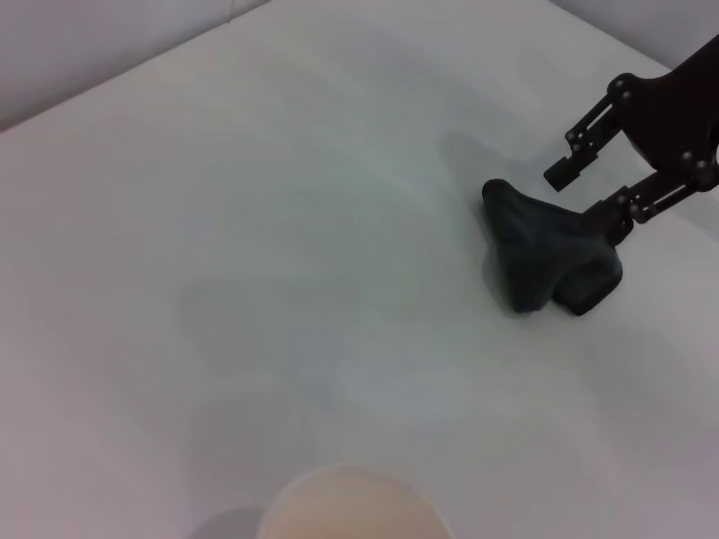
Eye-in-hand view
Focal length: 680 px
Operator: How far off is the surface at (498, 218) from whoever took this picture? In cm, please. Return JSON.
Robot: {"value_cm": 47.0}
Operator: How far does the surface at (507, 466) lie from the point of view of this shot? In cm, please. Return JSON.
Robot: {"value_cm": 36.6}
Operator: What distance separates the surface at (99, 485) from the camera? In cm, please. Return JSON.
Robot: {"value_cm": 29.4}
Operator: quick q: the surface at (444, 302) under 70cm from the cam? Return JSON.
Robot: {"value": true}
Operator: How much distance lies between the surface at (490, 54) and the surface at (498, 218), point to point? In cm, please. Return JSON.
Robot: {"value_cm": 26.3}
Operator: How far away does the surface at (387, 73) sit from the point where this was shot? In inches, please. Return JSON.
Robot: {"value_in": 22.9}
